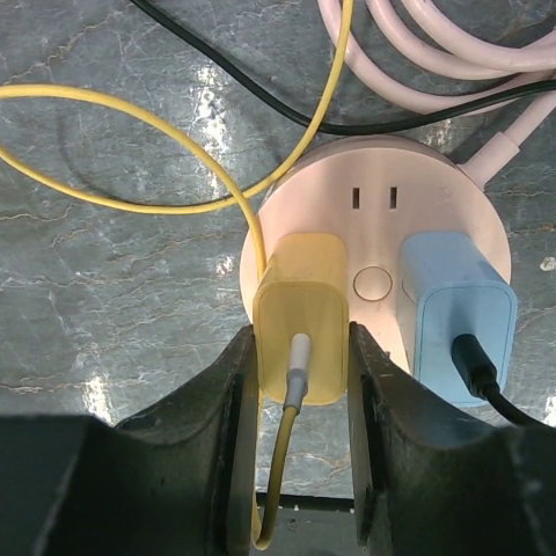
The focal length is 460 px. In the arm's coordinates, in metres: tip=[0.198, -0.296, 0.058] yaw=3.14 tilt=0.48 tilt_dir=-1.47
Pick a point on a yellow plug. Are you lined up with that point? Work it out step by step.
Yellow plug: at (301, 314)
Where the gripper would land: (305, 336)
Offset right in the image ≈ 0.001 m
Offset up in the image ≈ 0.016 m
Image right, in the arm's axes = (cos(yaw), sin(yaw)) = (cos(3.14), sin(3.14)) = (-1.000, 0.002)
Image up, in the arm's axes = (-sin(yaw), cos(yaw)) = (-0.002, -1.000)
Move = offset right · image right + offset up · image up = 0.001 · (-1.000, 0.002) + 0.016 · (-0.002, -1.000) = (-0.001, -0.016) m
New position = tip + move = (0.198, -0.296) + (-0.001, -0.016) = (0.197, -0.312) m
Distance to move = √((-0.001)² + (-0.016)²) = 0.016 m
Lined up (within 0.02 m)? 0.016 < 0.02, so yes
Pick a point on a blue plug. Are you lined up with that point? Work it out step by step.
Blue plug: at (460, 314)
Where the gripper would land: (305, 336)
Offset right in the image ≈ 0.044 m
Offset up in the image ≈ 0.017 m
Image right, in the arm's axes = (cos(yaw), sin(yaw)) = (cos(3.14), sin(3.14)) = (-1.000, 0.002)
Image up, in the arm's axes = (-sin(yaw), cos(yaw)) = (-0.002, -1.000)
Move = offset right · image right + offset up · image up = 0.044 · (-1.000, 0.002) + 0.017 · (-0.002, -1.000) = (-0.044, -0.017) m
New position = tip + move = (0.198, -0.296) + (-0.044, -0.017) = (0.154, -0.313) m
Distance to move = √((-0.044)² + (-0.017)²) = 0.047 m
Lined up (within 0.02 m)? 0.047 ≥ 0.02, so no
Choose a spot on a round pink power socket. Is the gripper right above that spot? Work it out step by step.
Round pink power socket: at (373, 221)
Where the gripper would land: (305, 336)
Offset right in the image ≈ 0.023 m
Offset up in the image ≈ 0.031 m
Image right, in the arm's axes = (cos(yaw), sin(yaw)) = (cos(3.14), sin(3.14)) = (-1.000, 0.002)
Image up, in the arm's axes = (-sin(yaw), cos(yaw)) = (-0.002, -1.000)
Move = offset right · image right + offset up · image up = 0.023 · (-1.000, 0.002) + 0.031 · (-0.002, -1.000) = (-0.023, -0.031) m
New position = tip + move = (0.198, -0.296) + (-0.023, -0.031) = (0.175, -0.327) m
Distance to move = √((-0.023)² + (-0.031)²) = 0.039 m
Lined up (within 0.02 m)? 0.039 ≥ 0.02, so no
